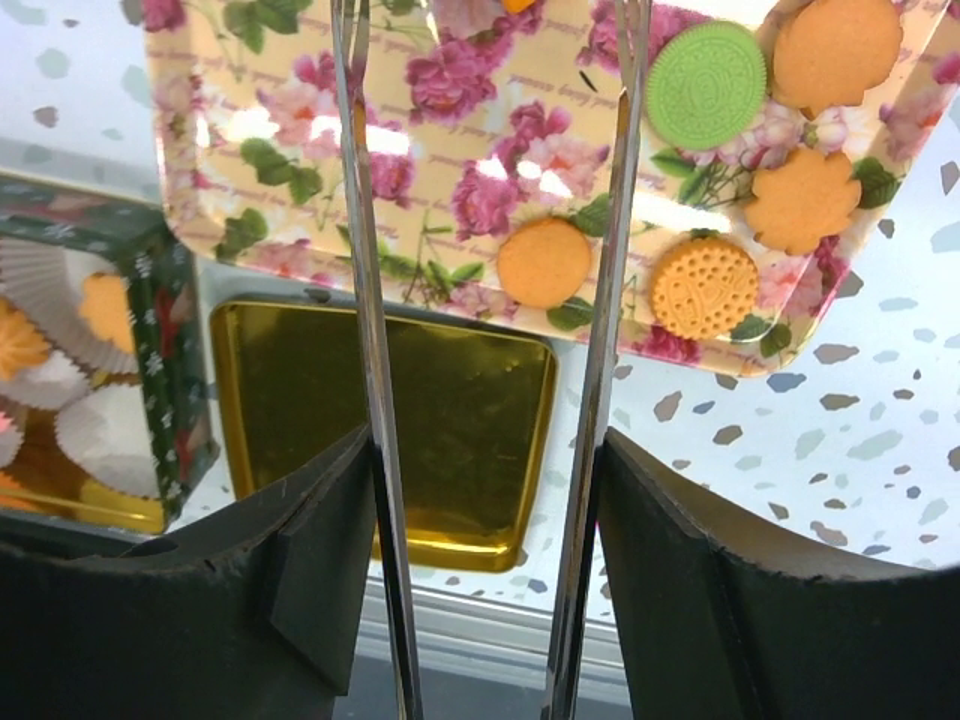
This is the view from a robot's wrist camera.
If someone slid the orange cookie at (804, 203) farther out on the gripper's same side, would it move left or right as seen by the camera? Right
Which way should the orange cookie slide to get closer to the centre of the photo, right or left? Left
